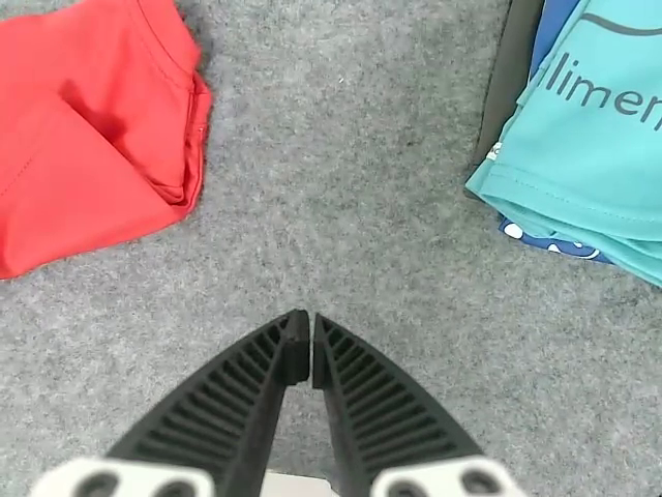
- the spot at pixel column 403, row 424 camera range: 0.090 m.
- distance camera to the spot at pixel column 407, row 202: 0.275 m.
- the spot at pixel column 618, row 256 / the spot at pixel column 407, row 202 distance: 0.111 m.
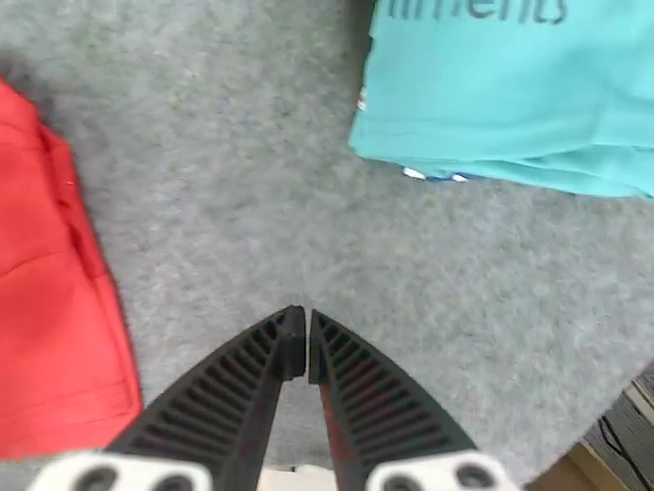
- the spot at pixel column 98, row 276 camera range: 0.256 m.
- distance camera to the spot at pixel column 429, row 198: 0.257 m.
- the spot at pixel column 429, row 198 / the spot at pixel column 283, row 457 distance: 0.172 m.
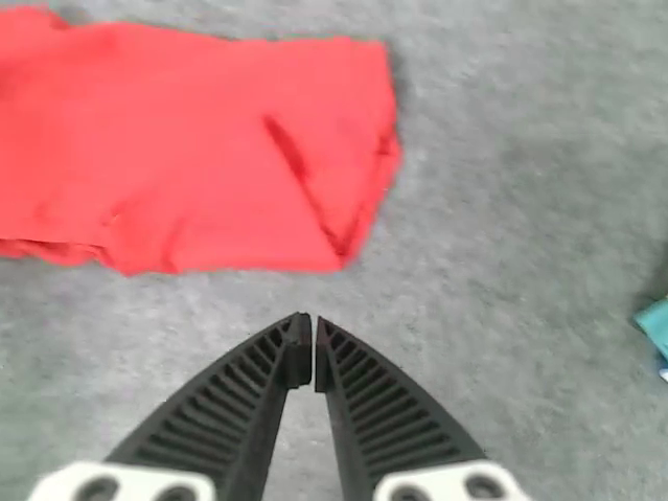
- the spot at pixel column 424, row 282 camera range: 0.276 m.
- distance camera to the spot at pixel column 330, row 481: 0.276 m.
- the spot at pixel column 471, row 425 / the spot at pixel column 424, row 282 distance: 0.086 m.
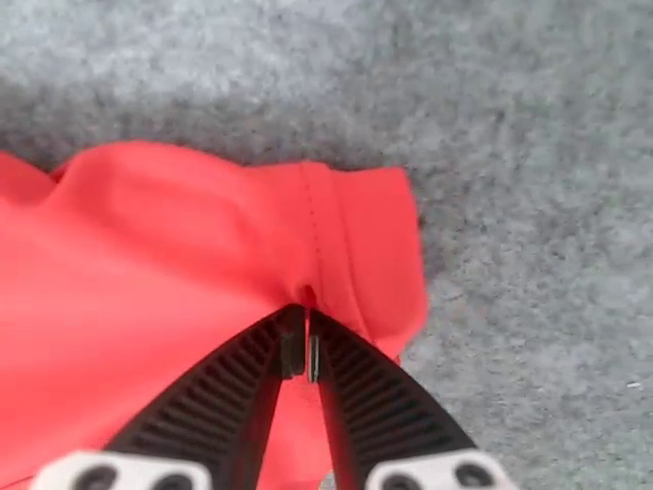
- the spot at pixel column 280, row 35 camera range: 0.104 m.
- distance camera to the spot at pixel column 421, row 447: 0.082 m.
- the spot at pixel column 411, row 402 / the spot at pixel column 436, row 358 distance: 0.054 m.
